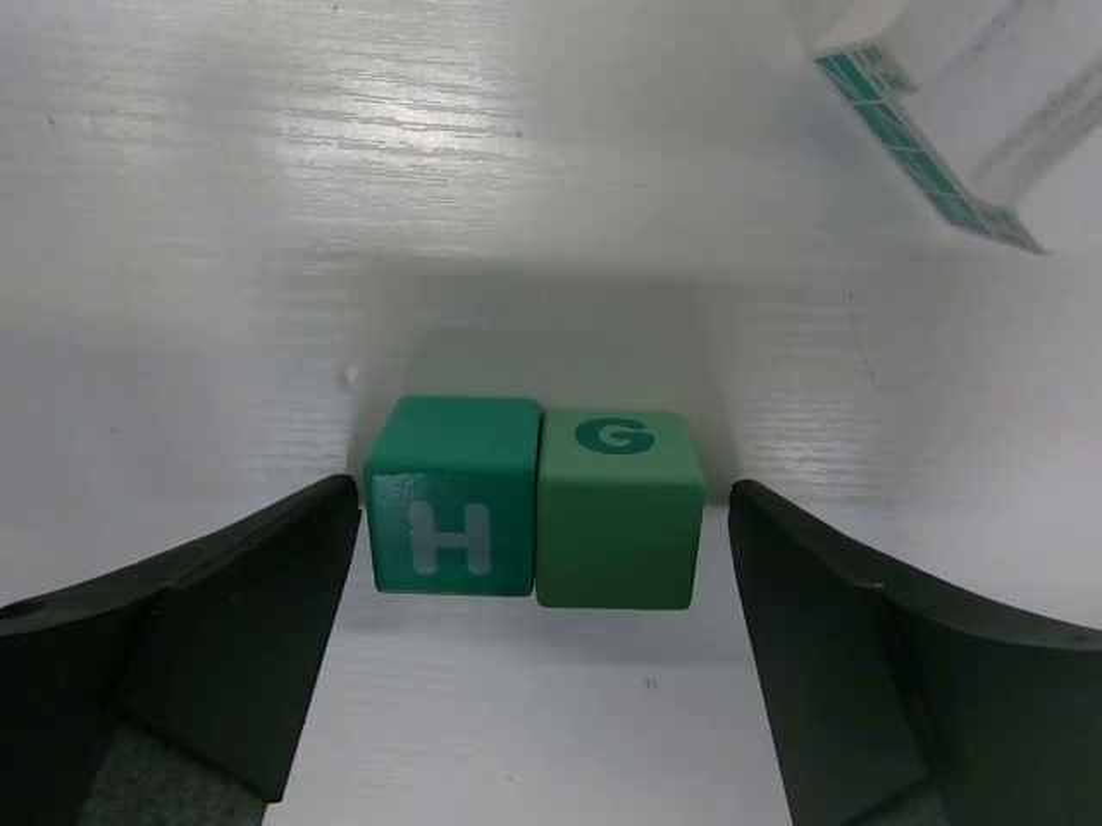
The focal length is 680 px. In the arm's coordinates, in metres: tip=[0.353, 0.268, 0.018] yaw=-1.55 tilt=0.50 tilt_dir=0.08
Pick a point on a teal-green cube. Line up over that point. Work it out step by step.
Teal-green cube: pixel (450, 468)
Going straight down, the gripper lands at: (539, 494)
Error right in the image ~ -0.013 m
Error up in the image ~ 0.020 m
Image right, in the arm's axes = (cos(yaw), sin(yaw)) = (cos(-1.55), sin(-1.55)) = (0.021, -1.000)
Image up, in the arm's axes = (-sin(yaw), cos(yaw)) = (1.000, 0.021)
Move = error right * image right + error up * image up = -0.013 * (0.021, -1.000) + 0.020 * (1.000, 0.021) = (0.020, 0.013) m
Target = tip + move = (0.353, 0.268) + (0.020, 0.013) = (0.373, 0.281) m
Distance to move = sqrt(0.020**2 + 0.013**2) = 0.024 m
Lined up to begin with (within 0.02 m)? 0.024 >= 0.02, so no
